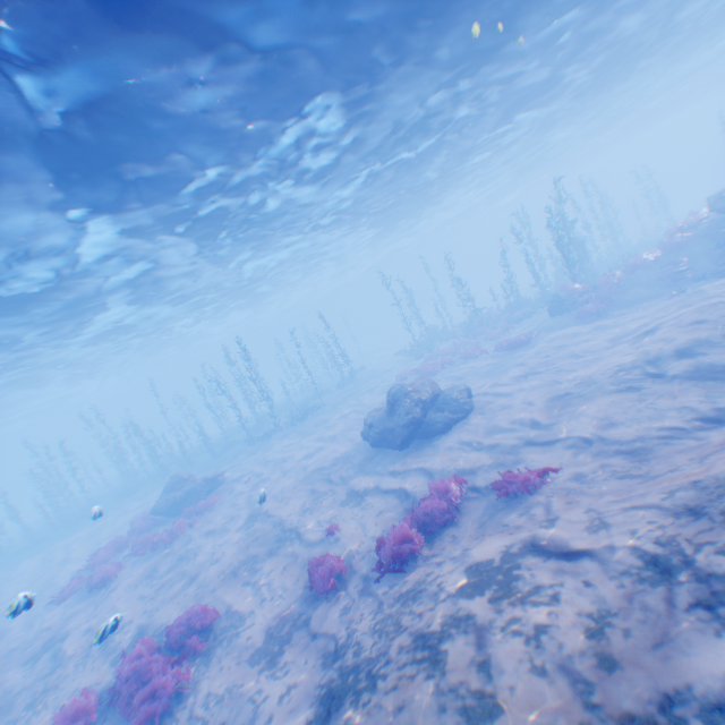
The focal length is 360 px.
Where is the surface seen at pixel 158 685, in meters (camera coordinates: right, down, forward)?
(-4.44, 7.02, 7.87)

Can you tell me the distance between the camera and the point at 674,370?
982 cm

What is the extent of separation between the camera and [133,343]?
36.7m

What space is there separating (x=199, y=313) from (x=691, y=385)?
3783 centimetres

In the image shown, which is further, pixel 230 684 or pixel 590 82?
pixel 590 82

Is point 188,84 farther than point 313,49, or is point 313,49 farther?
point 313,49

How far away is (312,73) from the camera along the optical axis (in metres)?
10.6

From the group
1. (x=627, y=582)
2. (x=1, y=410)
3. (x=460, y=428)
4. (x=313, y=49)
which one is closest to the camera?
(x=627, y=582)

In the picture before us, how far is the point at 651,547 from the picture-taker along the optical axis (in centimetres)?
452

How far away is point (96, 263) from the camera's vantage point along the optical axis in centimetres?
1608

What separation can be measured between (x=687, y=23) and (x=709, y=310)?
21.0 metres

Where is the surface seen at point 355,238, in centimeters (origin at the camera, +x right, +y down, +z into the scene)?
(-73, -1233, 3603)

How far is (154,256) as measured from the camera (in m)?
18.2

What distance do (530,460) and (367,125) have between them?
14277 mm

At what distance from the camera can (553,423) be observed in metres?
10.9

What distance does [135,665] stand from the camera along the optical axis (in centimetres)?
870

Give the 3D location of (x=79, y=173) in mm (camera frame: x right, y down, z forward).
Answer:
(-8028, -5358, 10297)

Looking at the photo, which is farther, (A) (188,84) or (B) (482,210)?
(B) (482,210)

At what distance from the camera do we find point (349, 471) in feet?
50.1

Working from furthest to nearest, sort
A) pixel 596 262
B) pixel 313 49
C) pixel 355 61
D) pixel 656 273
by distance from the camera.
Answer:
pixel 596 262
pixel 656 273
pixel 355 61
pixel 313 49

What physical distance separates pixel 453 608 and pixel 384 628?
1575 mm

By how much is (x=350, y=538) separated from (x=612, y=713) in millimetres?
8040

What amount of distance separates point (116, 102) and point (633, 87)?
37.2 metres
